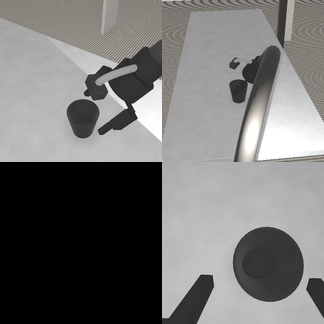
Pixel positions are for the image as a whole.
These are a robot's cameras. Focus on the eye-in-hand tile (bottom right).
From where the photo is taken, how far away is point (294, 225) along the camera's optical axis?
223 mm

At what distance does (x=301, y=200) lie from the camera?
0.240 meters

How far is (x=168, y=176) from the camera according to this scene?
224 millimetres

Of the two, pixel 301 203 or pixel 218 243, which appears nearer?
pixel 218 243

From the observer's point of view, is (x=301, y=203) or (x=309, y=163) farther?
(x=309, y=163)

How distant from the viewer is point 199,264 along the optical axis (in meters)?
0.188

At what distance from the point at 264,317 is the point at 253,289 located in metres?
0.092

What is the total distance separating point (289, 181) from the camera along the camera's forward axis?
25.0 cm

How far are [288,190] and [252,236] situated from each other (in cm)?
18.9

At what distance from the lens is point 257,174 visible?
0.246 metres

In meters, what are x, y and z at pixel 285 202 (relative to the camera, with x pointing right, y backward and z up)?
(0.100, -0.234, 0.094)

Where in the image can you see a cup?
(268, 264)

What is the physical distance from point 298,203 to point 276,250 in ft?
0.496

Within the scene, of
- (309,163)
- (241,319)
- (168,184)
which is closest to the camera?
(241,319)

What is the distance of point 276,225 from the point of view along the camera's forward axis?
21.8cm

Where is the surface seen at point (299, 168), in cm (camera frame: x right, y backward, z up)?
(15.0, -26.3, 19.7)

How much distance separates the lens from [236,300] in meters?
0.179

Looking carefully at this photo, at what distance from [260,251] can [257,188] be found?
14.6cm
